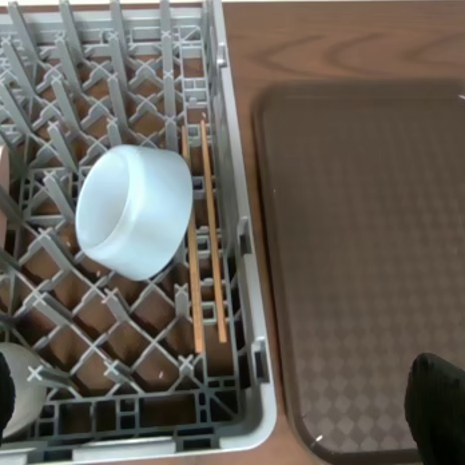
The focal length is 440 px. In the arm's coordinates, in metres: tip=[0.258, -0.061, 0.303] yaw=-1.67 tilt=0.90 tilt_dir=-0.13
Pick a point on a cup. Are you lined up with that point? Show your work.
Cup: pixel (134, 210)
Spot straight below the gripper: (183, 415)
Gap right in the image ≈ -0.042 m
Gap up in the image ≈ 0.138 m
Image right, in the arm's axes = (cos(yaw), sin(yaw)) = (cos(-1.67), sin(-1.67)) = (-0.099, -0.995)
Image up, in the arm's axes = (-sin(yaw), cos(yaw)) = (0.995, -0.099)
Move = gap right × image right + gap up × image up = -0.042 × (-0.099, -0.995) + 0.138 × (0.995, -0.099) = (0.141, 0.028) m
Target = tip + move = (0.258, -0.061) + (0.141, 0.028) = (0.399, -0.033) m
Distance to move = √(0.141² + 0.028²) = 0.144 m
Lined up (within 0.02 m)? 0.144 ≥ 0.02, so no
